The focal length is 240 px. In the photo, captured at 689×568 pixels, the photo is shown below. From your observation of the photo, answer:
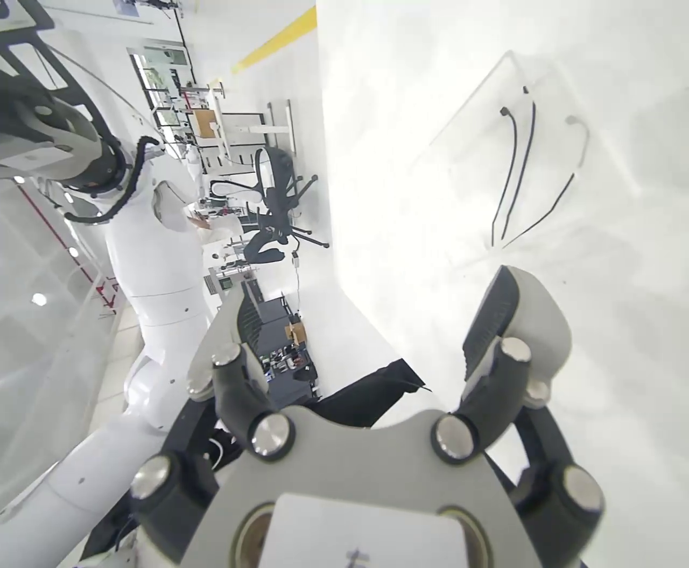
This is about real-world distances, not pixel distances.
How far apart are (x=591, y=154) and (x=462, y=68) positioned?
0.358ft

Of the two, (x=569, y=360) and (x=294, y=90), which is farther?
(x=294, y=90)

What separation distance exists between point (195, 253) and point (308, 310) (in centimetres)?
369.4

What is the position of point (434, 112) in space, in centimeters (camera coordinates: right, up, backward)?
(5.9, 13.1, -20.4)

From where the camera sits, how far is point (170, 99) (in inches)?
188.54

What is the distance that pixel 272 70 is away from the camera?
97.34 inches

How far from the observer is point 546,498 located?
58 millimetres

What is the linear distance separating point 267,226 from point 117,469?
85.49 inches

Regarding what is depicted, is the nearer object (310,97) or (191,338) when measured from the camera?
(191,338)

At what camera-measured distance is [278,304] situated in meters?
4.887

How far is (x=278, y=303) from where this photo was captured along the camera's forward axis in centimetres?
490.0

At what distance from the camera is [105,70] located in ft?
14.284

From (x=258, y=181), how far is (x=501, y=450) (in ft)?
10.062

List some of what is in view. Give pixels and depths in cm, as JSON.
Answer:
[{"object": "table", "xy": [377, 160], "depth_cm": 28.9}]

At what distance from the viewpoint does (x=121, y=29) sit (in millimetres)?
4256

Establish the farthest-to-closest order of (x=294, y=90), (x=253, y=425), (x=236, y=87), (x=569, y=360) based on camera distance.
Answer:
(x=236, y=87)
(x=294, y=90)
(x=569, y=360)
(x=253, y=425)

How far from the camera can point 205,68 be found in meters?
4.442

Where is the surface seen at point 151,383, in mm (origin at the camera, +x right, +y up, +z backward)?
(-302, -166, -339)
